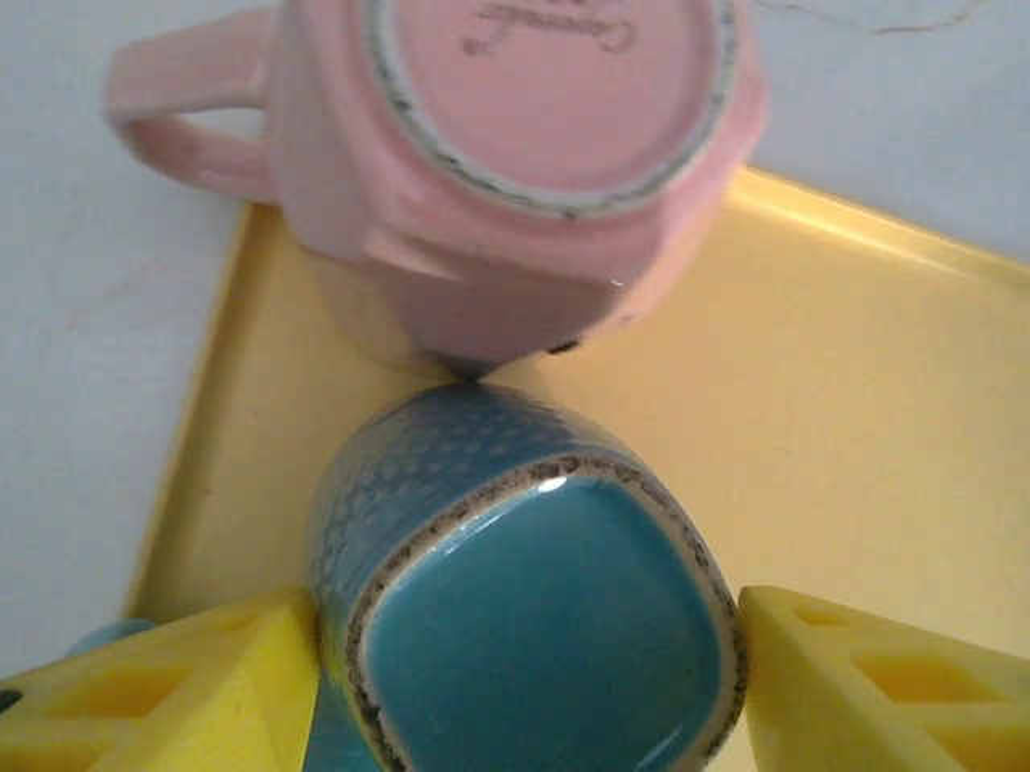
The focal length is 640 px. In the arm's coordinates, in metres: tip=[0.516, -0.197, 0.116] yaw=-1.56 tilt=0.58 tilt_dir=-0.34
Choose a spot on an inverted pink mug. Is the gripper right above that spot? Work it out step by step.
Inverted pink mug: at (515, 145)
Where the gripper would land: (526, 620)
Error right in the picture ≈ -0.006 m
Error up in the picture ≈ 0.060 m
Picture right, in the arm's axes = (cos(yaw), sin(yaw)) = (cos(-1.56), sin(-1.56)) = (0.011, -1.000)
Picture up, in the arm's axes = (-sin(yaw), cos(yaw)) = (1.000, 0.011)
Move = error right × picture right + error up × picture up = -0.006 × (0.011, -1.000) + 0.060 × (1.000, 0.011) = (0.060, 0.007) m
Goal = tip + move = (0.516, -0.197) + (0.060, 0.007) = (0.576, -0.190) m
Length of the move = √(0.060² + 0.007²) = 0.060 m
Lined up (within 0.02 m)? 0.060 ≥ 0.02, so no
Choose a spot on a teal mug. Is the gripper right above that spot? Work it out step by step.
Teal mug: at (483, 483)
Where the gripper would land: (526, 620)
Error right in the picture ≈ -0.009 m
Error up in the picture ≈ 0.021 m
Picture right, in the arm's axes = (cos(yaw), sin(yaw)) = (cos(-1.56), sin(-1.56)) = (0.011, -1.000)
Picture up, in the arm's axes = (-sin(yaw), cos(yaw)) = (1.000, 0.011)
Move = error right × picture right + error up × picture up = -0.009 × (0.011, -1.000) + 0.021 × (1.000, 0.011) = (0.021, 0.009) m
Goal = tip + move = (0.516, -0.197) + (0.021, 0.009) = (0.537, -0.188) m
Length of the move = √(0.021² + 0.009²) = 0.023 m
Lined up (within 0.02 m)? 0.023 ≥ 0.02, so no
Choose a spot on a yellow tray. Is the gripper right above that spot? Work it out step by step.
Yellow tray: at (869, 402)
Where the gripper would land: (526, 620)
Error right in the picture ≈ 0.137 m
Error up in the picture ≈ 0.039 m
Picture right, in the arm's axes = (cos(yaw), sin(yaw)) = (cos(-1.56), sin(-1.56)) = (0.011, -1.000)
Picture up, in the arm's axes = (-sin(yaw), cos(yaw)) = (1.000, 0.011)
Move = error right × picture right + error up × picture up = 0.137 × (0.011, -1.000) + 0.039 × (1.000, 0.011) = (0.041, -0.137) m
Goal = tip + move = (0.516, -0.197) + (0.041, -0.137) = (0.557, -0.334) m
Length of the move = √(0.041² + (-0.137)²) = 0.143 m
Lined up (within 0.02 m)? 0.143 ≥ 0.02, so no
